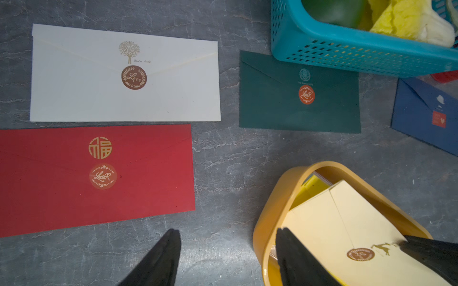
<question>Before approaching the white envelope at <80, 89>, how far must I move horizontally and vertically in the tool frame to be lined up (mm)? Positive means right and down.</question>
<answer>(-180, -55)</answer>
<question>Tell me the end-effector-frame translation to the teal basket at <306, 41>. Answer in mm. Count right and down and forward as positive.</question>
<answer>(+92, -104, +154)</answer>
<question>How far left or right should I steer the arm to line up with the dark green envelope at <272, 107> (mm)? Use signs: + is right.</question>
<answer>+70</answer>
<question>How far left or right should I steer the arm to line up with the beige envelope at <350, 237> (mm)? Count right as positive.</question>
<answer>+154</answer>
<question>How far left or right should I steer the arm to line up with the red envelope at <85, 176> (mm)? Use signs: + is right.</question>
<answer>-172</answer>
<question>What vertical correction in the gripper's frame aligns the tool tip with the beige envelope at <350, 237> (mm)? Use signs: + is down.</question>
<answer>+99</answer>
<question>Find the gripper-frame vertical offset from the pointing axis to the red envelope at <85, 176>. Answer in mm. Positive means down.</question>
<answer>+31</answer>
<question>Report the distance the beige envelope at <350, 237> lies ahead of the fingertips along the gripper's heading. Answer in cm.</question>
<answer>6.6</answer>
